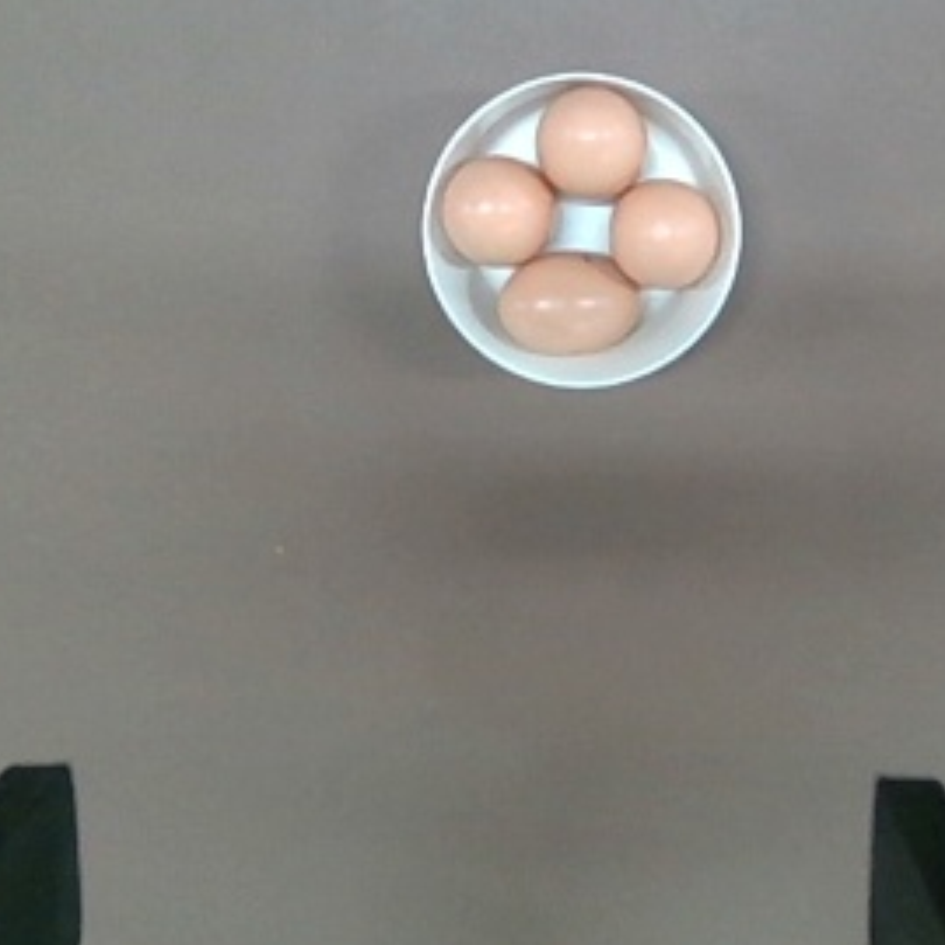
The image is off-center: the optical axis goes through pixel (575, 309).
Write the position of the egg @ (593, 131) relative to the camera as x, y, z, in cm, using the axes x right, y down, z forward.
(0.6, -6.5, 49.6)

